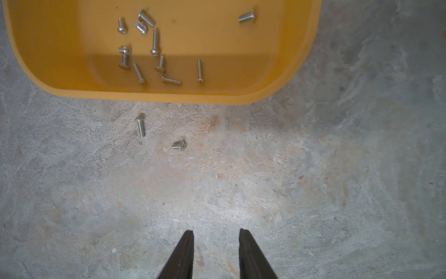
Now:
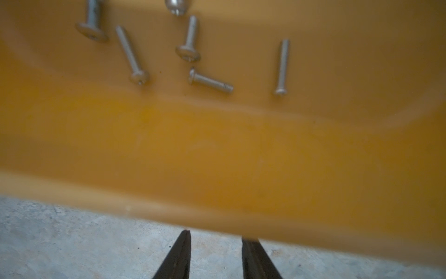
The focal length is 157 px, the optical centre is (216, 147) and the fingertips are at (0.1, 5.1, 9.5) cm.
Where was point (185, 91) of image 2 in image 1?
[162, 86]
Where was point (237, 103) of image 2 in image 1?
[184, 88]
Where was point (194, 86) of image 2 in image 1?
[165, 83]
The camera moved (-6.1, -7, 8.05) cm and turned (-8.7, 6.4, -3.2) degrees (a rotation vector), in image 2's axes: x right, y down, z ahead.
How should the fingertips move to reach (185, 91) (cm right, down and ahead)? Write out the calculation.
Match in image 1: (162, 86)
Lens distortion: small
With the camera's turn undone = (162, 86) rotated by (8.7, -6.4, 3.2) degrees = (141, 49)
Shift in x = 141 - 185 = -44 px
Pixels from centre = 141 - 216 = -75 px
Depth = (focal length · move right - pixels from centre · move ahead) / shift = (157 · (-6.1) - (-75) · 8.05) / (-44) = (-957.7 - (-603.75)) / (-44) = -353.95 / (-44) = 8.0 cm
Right of the camera ≈ -1.6 cm
Down from the camera ≈ -2.7 cm
Offset = (right, down, depth) - fingertips = (-1.6, -2.7, 8.0) - (0.1, 5.1, 9.5) = (-1.7, -7.8, -1.5) cm
Is that point where the fingertips would close? no
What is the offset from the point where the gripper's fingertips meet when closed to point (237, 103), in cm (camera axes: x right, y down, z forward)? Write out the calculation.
Match in image 1: (184, 88)
Lens distortion: small
With the camera's turn undone = (184, 88) rotated by (8.7, -6.4, 3.2) degrees = (166, 54)
Shift in x = 166 - 237 = -71 px
Pixels from centre = 166 - 216 = -50 px
Depth = (focal length · move right - pixels from centre · move ahead) / shift = (157 · (-6.1) - (-50) · 8.05) / (-71) = (-957.7 - (-402.5)) / (-71) = -555.2 / (-71) = 7.8 cm
Right of the camera = (x - centre x) · depth / focal length = (237 - 216) · 7.8 / 157 = 1.0 cm
Down from the camera = (y - centre y) · depth / focal length = (103 - 147) · 7.8 / 157 = -2.2 cm
Offset = (right, down, depth) - fingertips = (1.0, -2.2, 7.8) - (0.1, 5.1, 9.5) = (0.9, -7.3, -1.7) cm
Is that point where the fingertips would close? no
